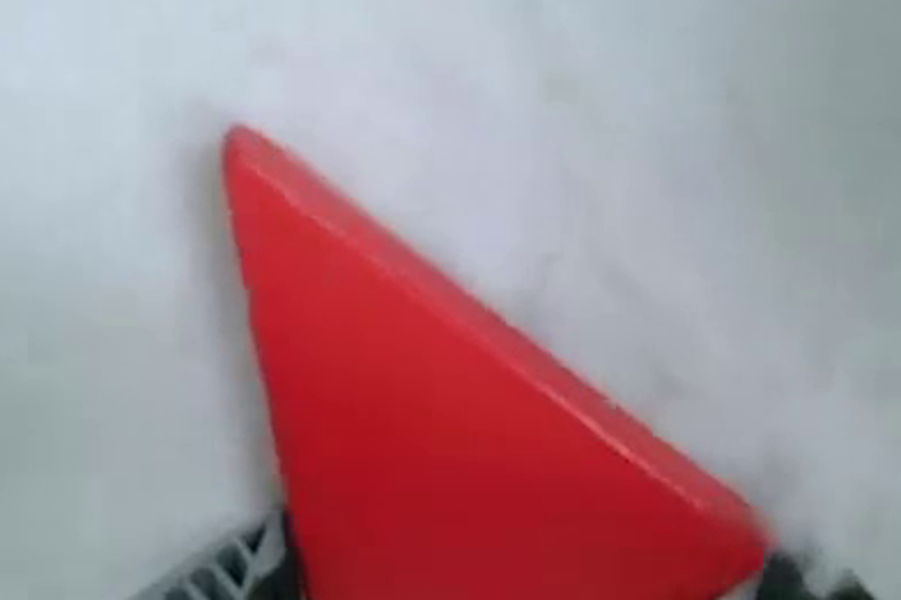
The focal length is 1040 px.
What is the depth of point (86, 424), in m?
0.11
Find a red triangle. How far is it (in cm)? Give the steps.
Position in the image: (504, 541)
Edges: (291, 504), (649, 433)
Size in pixels = √((649 - 291)² + (504 - 433)²) = 365 px
Real size ≈ 3.9 cm
Depth = focal length × real size / size in pixels = 1040 × 3.9 / 365 = 11.1 cm
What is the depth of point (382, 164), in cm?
10.1
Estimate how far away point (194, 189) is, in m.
0.10
